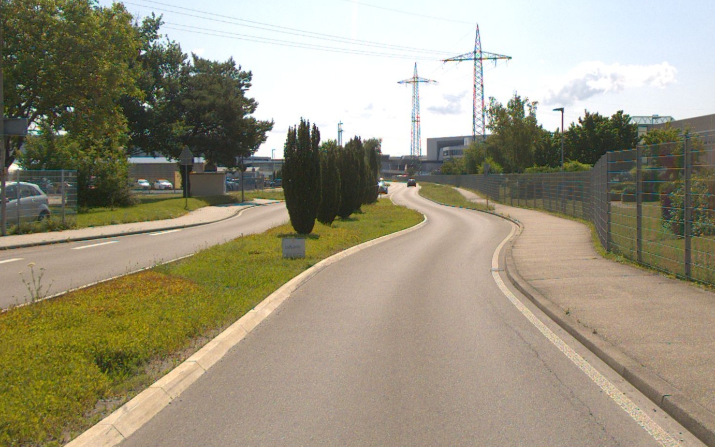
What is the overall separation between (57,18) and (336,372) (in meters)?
33.7

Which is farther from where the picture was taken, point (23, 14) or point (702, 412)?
point (23, 14)

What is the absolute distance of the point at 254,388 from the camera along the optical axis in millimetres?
6585

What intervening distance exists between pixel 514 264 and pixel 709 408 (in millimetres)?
10587

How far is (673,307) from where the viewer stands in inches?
377

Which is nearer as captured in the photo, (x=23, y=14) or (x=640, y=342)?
(x=640, y=342)

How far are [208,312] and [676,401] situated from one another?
18.1 ft

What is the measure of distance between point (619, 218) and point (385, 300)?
23.2 ft

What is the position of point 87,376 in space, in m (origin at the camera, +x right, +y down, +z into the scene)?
(-2.03, 1.10, 6.52)

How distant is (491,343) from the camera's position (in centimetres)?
831

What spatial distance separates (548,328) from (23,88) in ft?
110

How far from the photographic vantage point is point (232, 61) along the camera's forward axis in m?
67.0

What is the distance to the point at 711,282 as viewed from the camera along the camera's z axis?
11545mm

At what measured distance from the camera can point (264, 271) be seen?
14705mm

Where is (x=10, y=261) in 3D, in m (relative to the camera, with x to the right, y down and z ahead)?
(-7.51, 0.77, 18.79)

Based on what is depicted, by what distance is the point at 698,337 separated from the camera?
7.63m

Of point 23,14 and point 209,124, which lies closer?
point 23,14

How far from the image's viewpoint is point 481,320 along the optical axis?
9760 millimetres

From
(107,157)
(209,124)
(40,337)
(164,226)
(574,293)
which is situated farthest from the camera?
(209,124)

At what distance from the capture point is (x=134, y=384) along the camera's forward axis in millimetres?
6778

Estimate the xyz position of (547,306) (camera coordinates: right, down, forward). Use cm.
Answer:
(244, 102, 1067)

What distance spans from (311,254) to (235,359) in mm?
10729

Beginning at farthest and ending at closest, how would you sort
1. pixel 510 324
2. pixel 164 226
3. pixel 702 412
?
pixel 164 226, pixel 510 324, pixel 702 412
